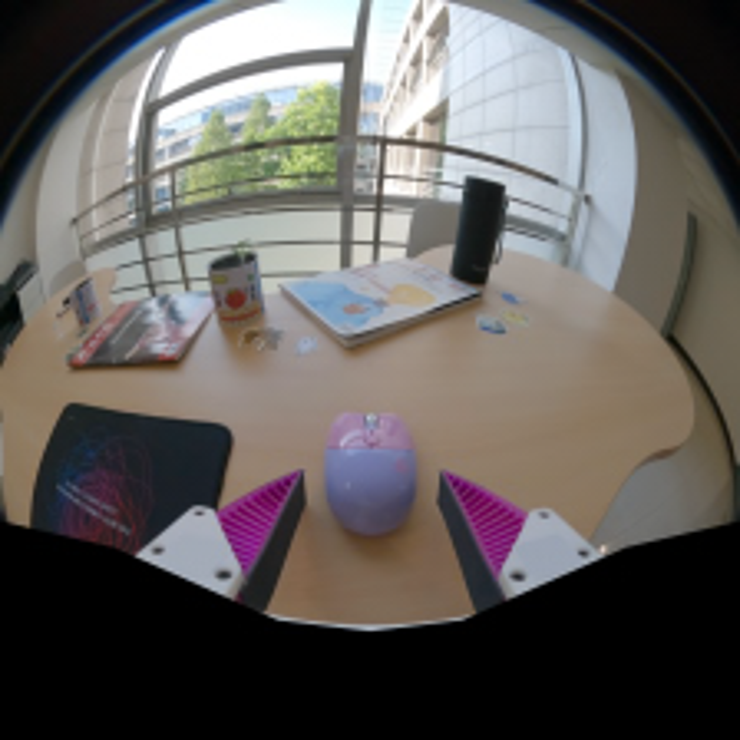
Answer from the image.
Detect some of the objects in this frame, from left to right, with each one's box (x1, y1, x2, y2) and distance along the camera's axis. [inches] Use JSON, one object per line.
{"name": "red and gray magazine", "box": [69, 291, 215, 367], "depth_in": 13.9}
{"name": "small colorful sticker", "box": [238, 330, 261, 347], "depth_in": 13.4}
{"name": "small colorful sticker", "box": [264, 327, 284, 350], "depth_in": 13.7}
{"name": "small colorful sticker", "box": [297, 337, 317, 357], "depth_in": 13.3}
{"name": "purple computer mouse", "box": [324, 413, 416, 535], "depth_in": 6.8}
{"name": "gray chair", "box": [406, 198, 459, 258], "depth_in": 44.5}
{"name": "black cylindrical speaker", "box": [449, 178, 505, 284], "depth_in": 18.0}
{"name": "small colorful sticker", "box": [476, 314, 505, 334], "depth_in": 16.2}
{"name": "small colorful sticker", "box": [502, 311, 529, 327], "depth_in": 17.1}

